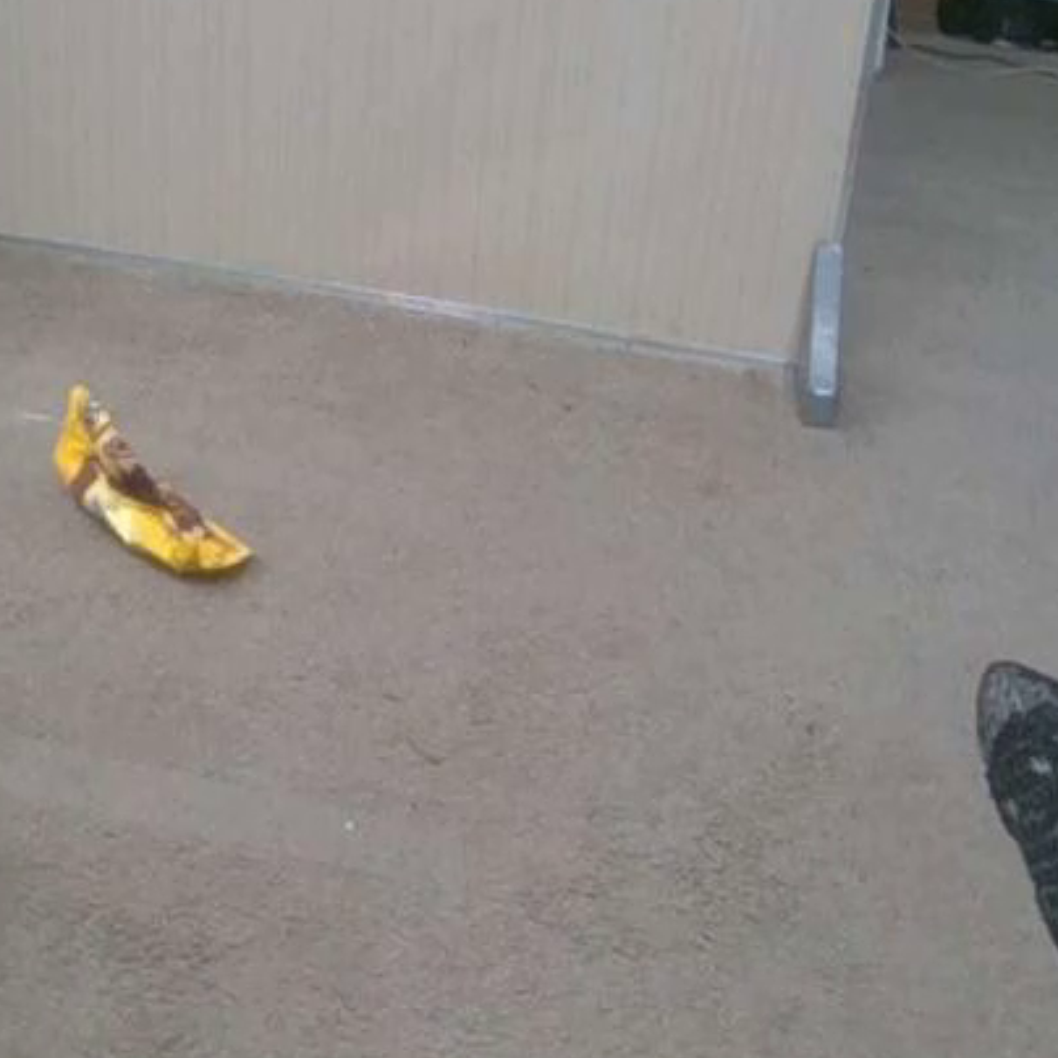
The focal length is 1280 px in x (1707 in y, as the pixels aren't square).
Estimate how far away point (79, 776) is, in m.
0.80
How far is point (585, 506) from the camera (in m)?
1.14
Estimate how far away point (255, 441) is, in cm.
119.9
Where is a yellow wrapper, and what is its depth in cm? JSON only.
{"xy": [108, 480], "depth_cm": 104.4}
